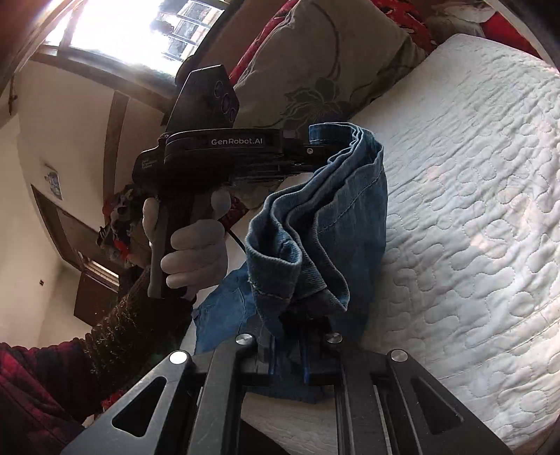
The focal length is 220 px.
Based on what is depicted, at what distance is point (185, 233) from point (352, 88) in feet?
1.435

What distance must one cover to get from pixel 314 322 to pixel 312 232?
0.040m

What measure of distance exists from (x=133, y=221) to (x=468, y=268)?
1317 mm

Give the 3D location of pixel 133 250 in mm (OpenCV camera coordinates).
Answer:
(-890, 62, 1014)

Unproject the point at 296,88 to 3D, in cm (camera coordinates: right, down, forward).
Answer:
(2.2, -31.5, 36.2)

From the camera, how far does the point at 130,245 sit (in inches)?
39.32

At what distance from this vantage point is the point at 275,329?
8.3cm

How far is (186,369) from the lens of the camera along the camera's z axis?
0.060 m

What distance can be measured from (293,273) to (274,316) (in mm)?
23

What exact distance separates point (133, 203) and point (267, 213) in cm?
122.7

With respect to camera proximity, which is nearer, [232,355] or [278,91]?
[232,355]

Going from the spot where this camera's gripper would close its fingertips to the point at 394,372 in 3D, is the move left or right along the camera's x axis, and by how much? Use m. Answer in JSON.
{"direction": "right", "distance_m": 0.037}

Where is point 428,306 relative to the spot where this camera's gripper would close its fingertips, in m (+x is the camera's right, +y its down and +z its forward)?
(0.124, 0.023, 0.022)

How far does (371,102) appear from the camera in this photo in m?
0.362

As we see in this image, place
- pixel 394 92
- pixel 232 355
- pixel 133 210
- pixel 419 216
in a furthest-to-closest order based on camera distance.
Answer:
pixel 133 210, pixel 394 92, pixel 419 216, pixel 232 355

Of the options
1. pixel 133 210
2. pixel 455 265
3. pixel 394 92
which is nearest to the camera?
pixel 455 265

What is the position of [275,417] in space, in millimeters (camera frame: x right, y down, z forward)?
(-13, 230, 206)

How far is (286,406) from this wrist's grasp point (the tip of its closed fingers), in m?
0.184

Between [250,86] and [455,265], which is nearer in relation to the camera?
[455,265]

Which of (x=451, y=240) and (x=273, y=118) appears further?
(x=273, y=118)

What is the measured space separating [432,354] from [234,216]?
2.449 feet

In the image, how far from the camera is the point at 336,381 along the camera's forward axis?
0.064 meters

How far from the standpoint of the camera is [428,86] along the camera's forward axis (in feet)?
0.763

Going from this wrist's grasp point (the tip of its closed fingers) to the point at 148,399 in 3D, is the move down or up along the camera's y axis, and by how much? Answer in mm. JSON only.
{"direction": "down", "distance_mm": 19}

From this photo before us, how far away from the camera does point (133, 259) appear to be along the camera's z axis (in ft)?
3.410

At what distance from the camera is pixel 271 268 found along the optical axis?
69 millimetres

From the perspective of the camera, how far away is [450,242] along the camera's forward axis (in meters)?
0.158
